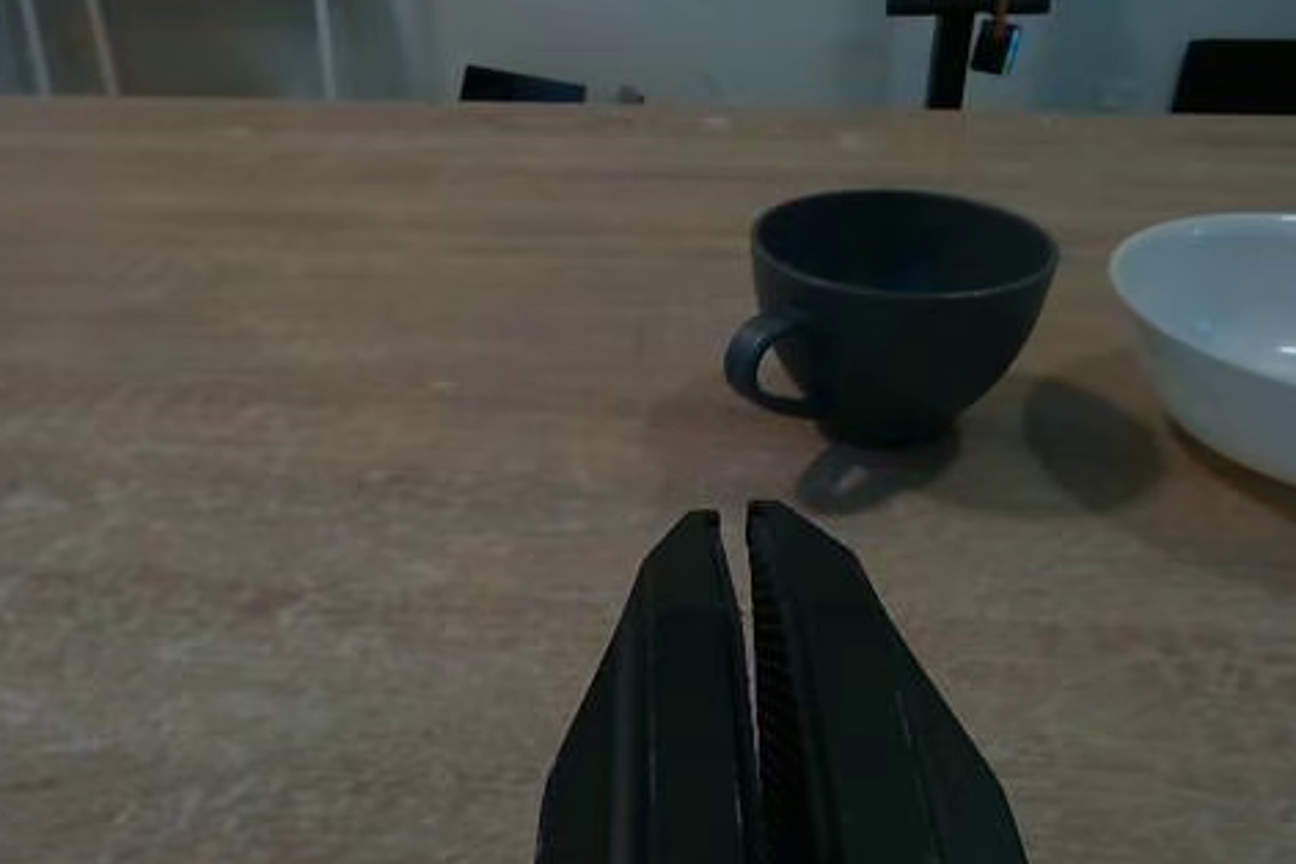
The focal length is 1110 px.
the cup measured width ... 0.077 m
